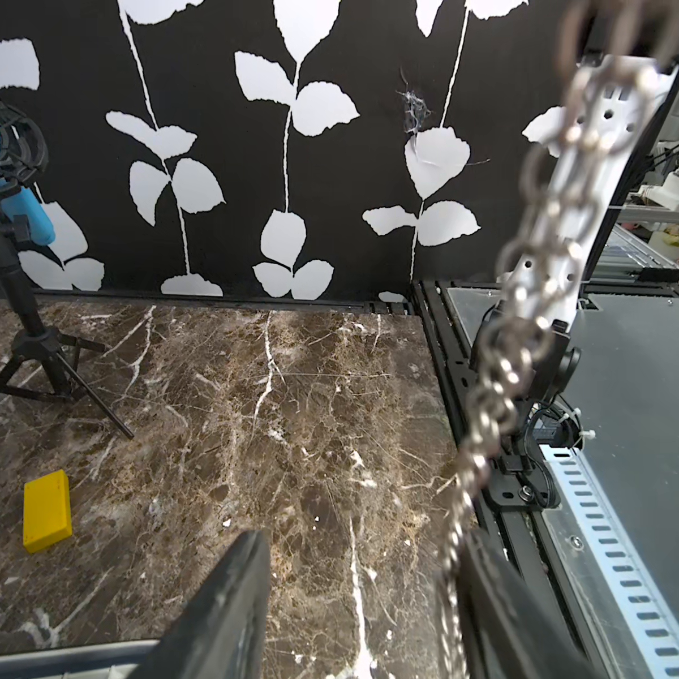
How far laterally do the gripper fingers have to travel to be aligned with the yellow block at (47, 512)?
(A) 0.261 m to the left
(B) 0.261 m to the right
Answer: (A) 0.261 m to the left
What's the z-distance of the yellow block at (47, 512) from the camera?
(A) 0.318 m
(B) 0.198 m
Answer: (A) 0.318 m
